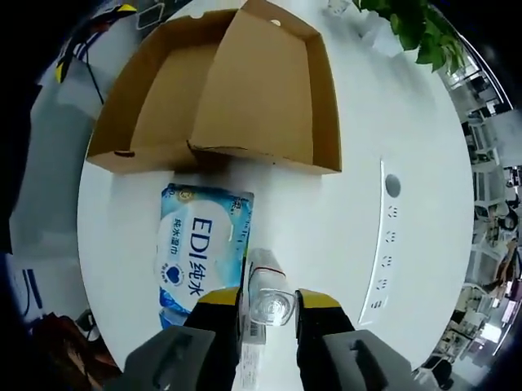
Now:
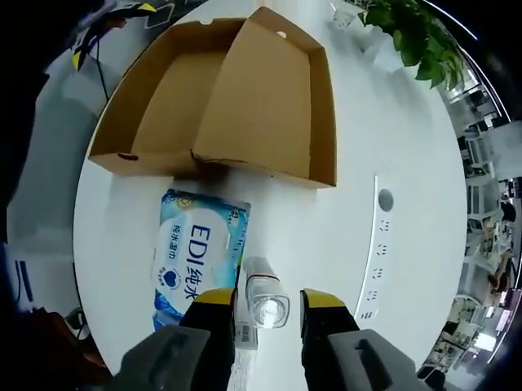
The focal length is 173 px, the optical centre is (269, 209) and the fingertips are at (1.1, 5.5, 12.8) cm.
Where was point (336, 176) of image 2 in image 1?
[341, 162]
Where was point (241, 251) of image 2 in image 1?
[246, 242]
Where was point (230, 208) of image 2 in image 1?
[232, 199]
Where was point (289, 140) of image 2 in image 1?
[290, 126]
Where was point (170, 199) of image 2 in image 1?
[169, 193]
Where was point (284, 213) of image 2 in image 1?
[288, 201]
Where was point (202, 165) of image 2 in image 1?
[201, 156]
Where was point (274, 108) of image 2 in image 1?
[272, 95]
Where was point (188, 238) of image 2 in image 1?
[189, 232]
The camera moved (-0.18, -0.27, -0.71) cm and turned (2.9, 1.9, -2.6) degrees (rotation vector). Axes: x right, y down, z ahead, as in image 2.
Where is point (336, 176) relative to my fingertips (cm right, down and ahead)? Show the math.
Match in image 1: (341, 162)
Lens distortion: small
Without the rotation = (341, 162) rotated by (-2.9, -1.9, 2.6) degrees = (335, 175)
Disparity in x = 335 - 336 = -1 px, too small to triangulate
Estimated depth ~ 19.7 cm
Right of the camera ~ 8.2 cm
Down from the camera ~ -4.1 cm
From the fingertips = (right, down, depth) - fingertips = (8.2, -4.1, 19.7) - (1.1, 5.5, 12.8) = (7.1, -9.6, 6.9) cm
Between the fingers? no
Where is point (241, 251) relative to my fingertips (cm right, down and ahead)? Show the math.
Match in image 1: (246, 242)
Lens distortion: small
Without the rotation = (246, 242) rotated by (-2.9, -1.9, 2.6) degrees = (238, 250)
Disparity in x = 238 - 241 = -3 px, too small to triangulate
Estimated depth ~ 20.8 cm
Right of the camera ~ -3.4 cm
Down from the camera ~ 5.2 cm
From the fingertips = (right, down, depth) - fingertips = (-3.4, 5.2, 20.8) - (1.1, 5.5, 12.8) = (-4.5, -0.3, 8.0) cm
Between the fingers? no
